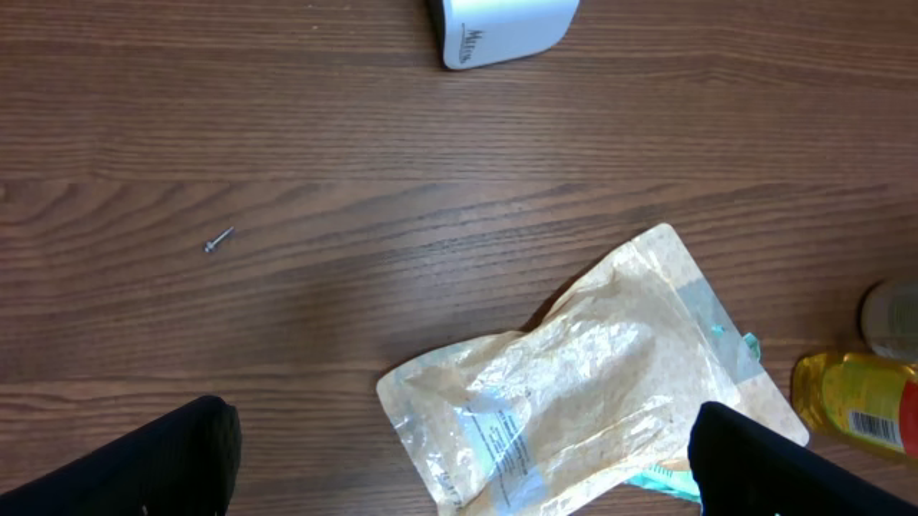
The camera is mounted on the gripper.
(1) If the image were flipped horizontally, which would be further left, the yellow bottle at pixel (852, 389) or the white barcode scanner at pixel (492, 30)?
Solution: the yellow bottle
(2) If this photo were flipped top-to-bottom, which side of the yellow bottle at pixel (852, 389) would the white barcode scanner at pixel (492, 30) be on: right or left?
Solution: left
